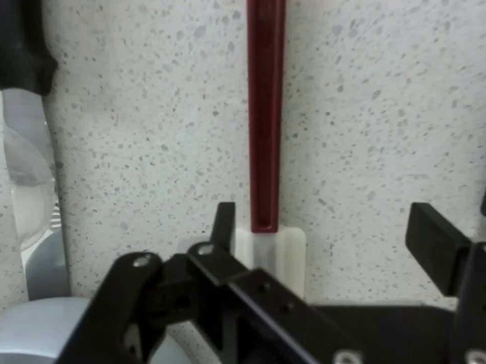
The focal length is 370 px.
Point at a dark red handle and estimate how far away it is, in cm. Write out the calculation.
Position in the image: (265, 116)
Endpoints: (248, 116), (280, 116)
Apparent span = 280 - 248 = 32 px
Real span: about 1.6 cm
Distance = focal length * real span / apparent span = 370 * 1.6 / 32 = 18.5 cm
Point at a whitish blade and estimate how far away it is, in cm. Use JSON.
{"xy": [295, 258], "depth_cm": 22.8}
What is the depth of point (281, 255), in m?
0.223
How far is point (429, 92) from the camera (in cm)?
19.7
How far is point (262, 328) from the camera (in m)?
0.083
